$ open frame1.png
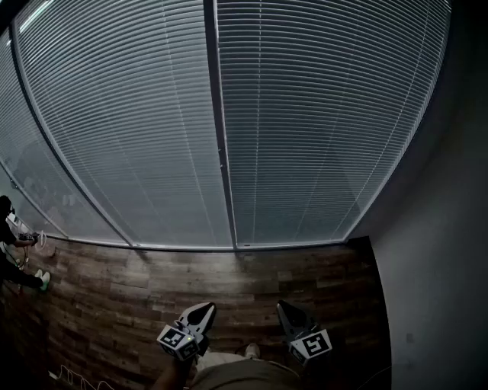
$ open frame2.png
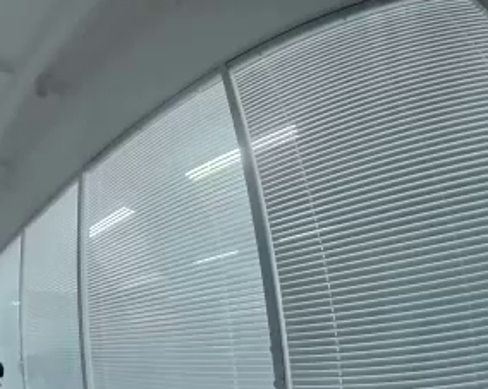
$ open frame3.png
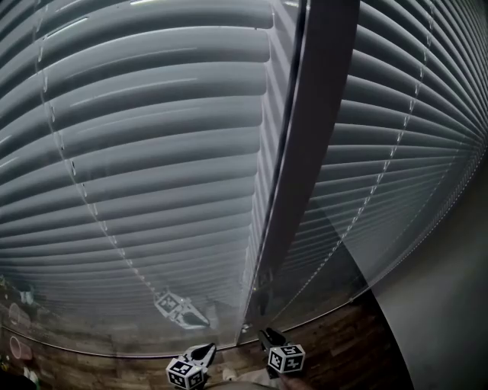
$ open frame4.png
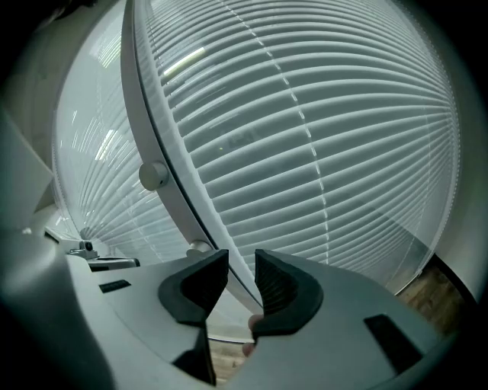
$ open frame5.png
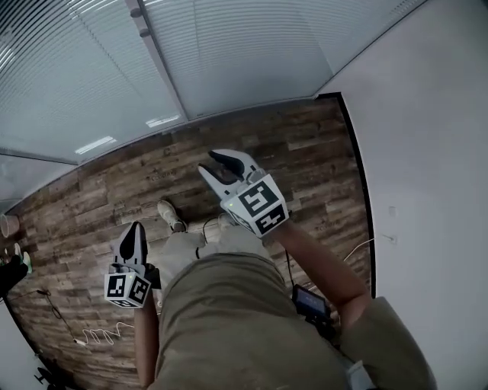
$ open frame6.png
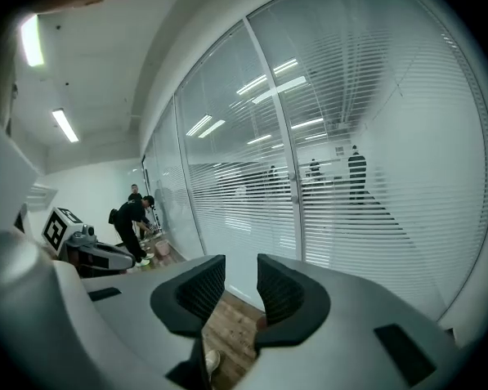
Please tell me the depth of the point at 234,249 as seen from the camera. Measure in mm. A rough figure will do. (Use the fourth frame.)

200 mm

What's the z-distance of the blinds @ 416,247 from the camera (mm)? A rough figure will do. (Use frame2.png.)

674 mm

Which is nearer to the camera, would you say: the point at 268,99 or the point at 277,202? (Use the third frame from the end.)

the point at 268,99

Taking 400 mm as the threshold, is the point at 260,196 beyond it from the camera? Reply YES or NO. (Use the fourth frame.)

NO

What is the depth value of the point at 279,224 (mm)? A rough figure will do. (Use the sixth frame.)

701 mm

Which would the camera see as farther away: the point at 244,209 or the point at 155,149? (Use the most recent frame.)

the point at 155,149

